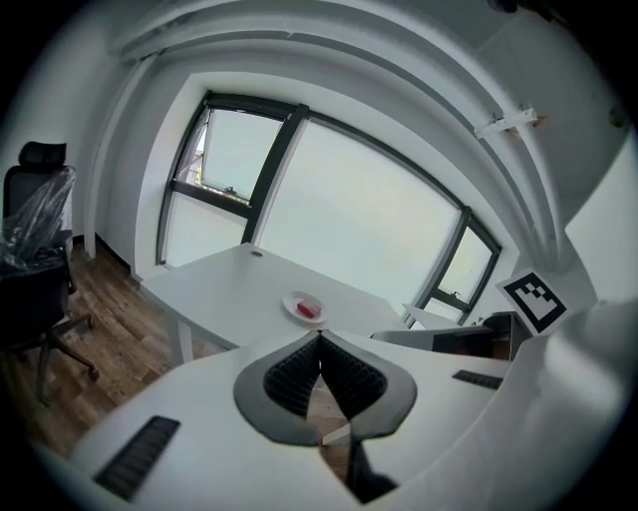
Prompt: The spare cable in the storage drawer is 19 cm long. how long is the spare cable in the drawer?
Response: The spare cable is 19 cm long.

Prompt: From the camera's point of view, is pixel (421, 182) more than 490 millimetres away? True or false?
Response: True.

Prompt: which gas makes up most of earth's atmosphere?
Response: Nitrogen

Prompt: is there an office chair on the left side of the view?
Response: Yes, there's a black office chair on the left.

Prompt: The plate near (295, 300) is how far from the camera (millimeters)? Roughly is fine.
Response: The depth of the plate near (295, 300) is 458 millimetres.

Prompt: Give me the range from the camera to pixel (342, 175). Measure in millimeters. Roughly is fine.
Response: Pixel (342, 175) appears at a camera distance of 1013 millimetres.

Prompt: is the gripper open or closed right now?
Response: partly open, tips together

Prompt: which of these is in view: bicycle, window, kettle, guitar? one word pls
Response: Window

